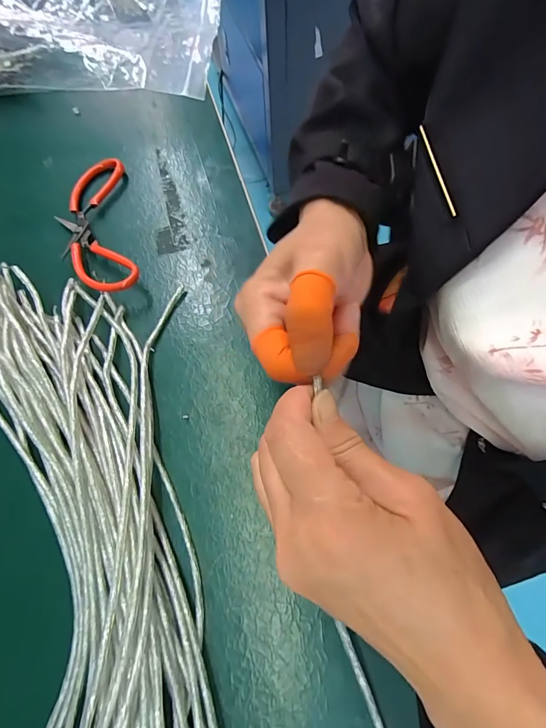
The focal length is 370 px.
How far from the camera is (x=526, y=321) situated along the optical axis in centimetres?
19.1

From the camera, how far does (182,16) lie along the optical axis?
1.323 feet

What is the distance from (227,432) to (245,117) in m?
1.31

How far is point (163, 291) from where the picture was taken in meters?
0.32

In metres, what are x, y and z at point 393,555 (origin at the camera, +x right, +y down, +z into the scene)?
(0.040, 0.064, 0.124)

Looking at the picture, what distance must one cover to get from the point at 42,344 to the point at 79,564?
162mm

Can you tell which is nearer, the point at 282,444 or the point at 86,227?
the point at 282,444

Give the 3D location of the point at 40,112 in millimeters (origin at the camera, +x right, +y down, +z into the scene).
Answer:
(-247, -267, 398)

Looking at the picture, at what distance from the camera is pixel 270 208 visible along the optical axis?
4.073 feet

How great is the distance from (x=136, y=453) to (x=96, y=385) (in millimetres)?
62

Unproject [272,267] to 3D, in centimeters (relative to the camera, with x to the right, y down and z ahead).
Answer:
(0.0, -5.0, 19.3)

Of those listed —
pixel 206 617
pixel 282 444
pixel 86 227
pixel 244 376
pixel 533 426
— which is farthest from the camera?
pixel 86 227

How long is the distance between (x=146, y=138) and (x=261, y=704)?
471 mm

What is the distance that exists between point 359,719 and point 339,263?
263 millimetres

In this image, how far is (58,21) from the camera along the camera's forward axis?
380 mm

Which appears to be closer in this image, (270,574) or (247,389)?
(270,574)

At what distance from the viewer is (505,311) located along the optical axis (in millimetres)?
197

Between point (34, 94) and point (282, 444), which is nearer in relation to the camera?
point (282, 444)

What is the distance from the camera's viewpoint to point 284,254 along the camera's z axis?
0.634 feet

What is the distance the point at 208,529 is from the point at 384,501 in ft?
0.51

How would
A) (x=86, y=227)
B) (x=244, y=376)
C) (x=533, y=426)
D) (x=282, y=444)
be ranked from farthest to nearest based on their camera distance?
(x=86, y=227) → (x=244, y=376) → (x=533, y=426) → (x=282, y=444)

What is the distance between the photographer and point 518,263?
184 millimetres

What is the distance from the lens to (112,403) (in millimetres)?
274
